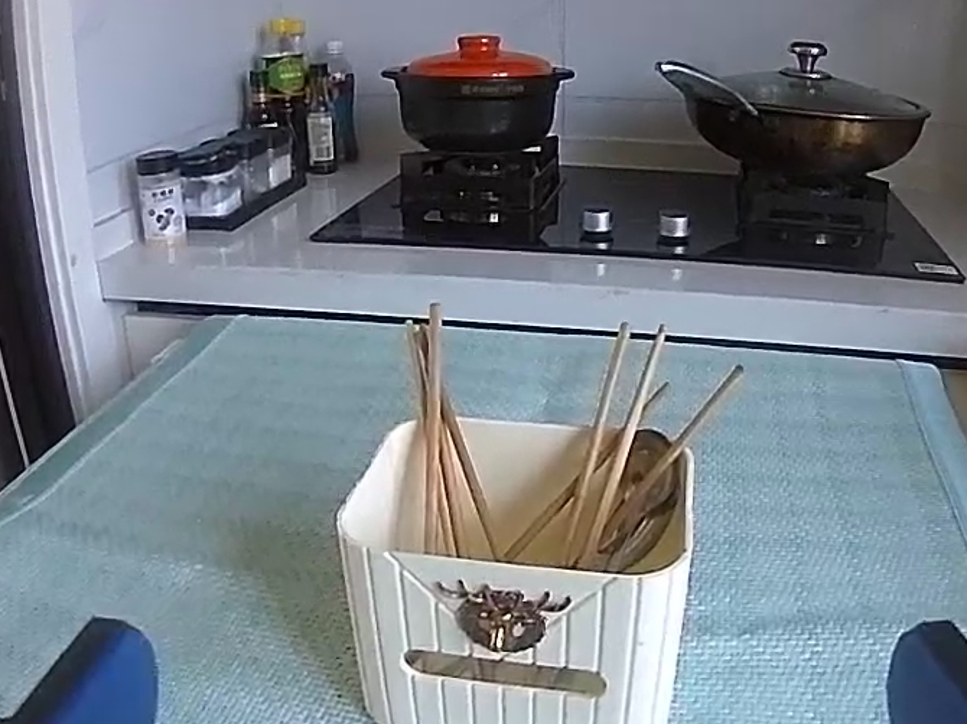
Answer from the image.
distance the black hob at (x=536, y=205) to the red-lidded pot at (x=479, y=94) ... 15.9 centimeters.
the red-lidded pot width estimate ... 20.1 centimeters.
range to the black hob ... 111.7 centimeters.
